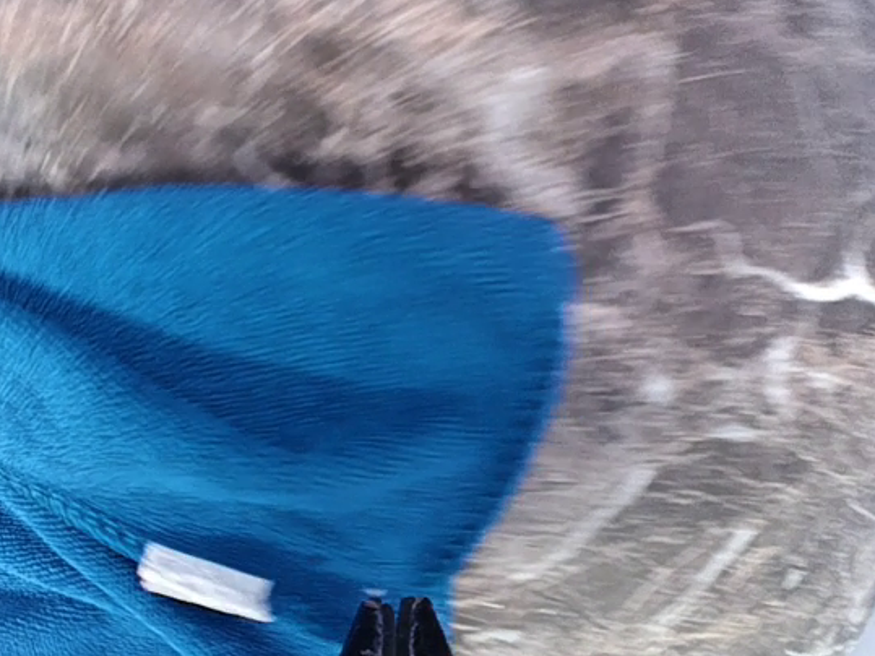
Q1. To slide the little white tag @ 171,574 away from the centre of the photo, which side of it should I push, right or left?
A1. Right.

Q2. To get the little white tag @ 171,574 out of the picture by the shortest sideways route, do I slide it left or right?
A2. Left.

